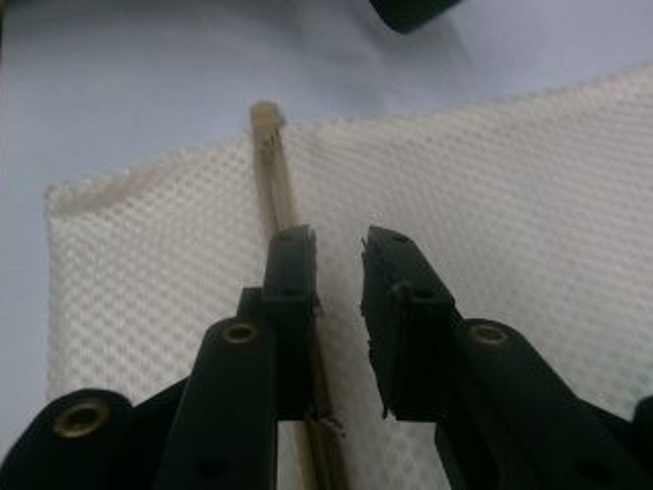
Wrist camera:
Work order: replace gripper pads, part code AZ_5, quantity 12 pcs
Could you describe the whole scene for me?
A white cloth with a mesh-like texture is spread on a pale, smooth surface, and a thin tan rod lies across it. The two black jaws of a gripper reach in from the bottom, with brass-coloured rings at their joints. Part of a dark object pokes in at the top edge.
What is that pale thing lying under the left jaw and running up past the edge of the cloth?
It is a thin, tan, stick-like object with a blunt, rounded end.
The point at 647,23 or the point at 33,233: which one is farther away from the camera? Reply in plain English.
Farther: the point at 647,23
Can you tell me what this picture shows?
A black two-jawed gripper is held open over a white textured cloth with a slender tan stick-like object lying on it.
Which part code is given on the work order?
AZ_5
